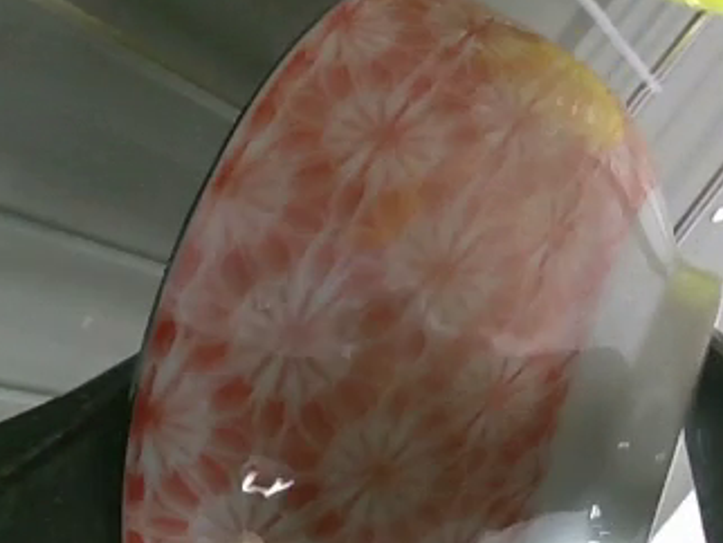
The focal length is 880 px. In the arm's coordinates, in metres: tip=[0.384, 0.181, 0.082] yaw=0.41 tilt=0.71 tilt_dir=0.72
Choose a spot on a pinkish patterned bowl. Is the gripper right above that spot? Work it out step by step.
Pinkish patterned bowl: at (429, 335)
Where the gripper would land: (255, 167)
Error right in the picture ≈ -0.024 m, ignoring height (the point only appears right of the landing spot because of the viewpoint)
Error up in the picture ≈ 0.040 m, ignoring height (the point only appears below the landing spot because of the viewpoint)
Picture right, in the arm's axes = (cos(yaw), sin(yaw)) = (cos(0.41), sin(0.41)) = (0.917, 0.399)
Picture up, in the arm's axes = (-sin(yaw), cos(yaw)) = (-0.399, 0.917)
Move = error right * picture right + error up * picture up = -0.024 * (0.917, 0.399) + 0.040 * (-0.399, 0.917) = (-0.038, 0.027) m
Goal = tip + move = (0.384, 0.181) + (-0.038, 0.027) = (0.346, 0.208) m
Length of the move = sqrt((-0.038)^2 + 0.027^2) = 0.047 m
Lined up (within 0.02 m)? 0.047 >= 0.02, so no
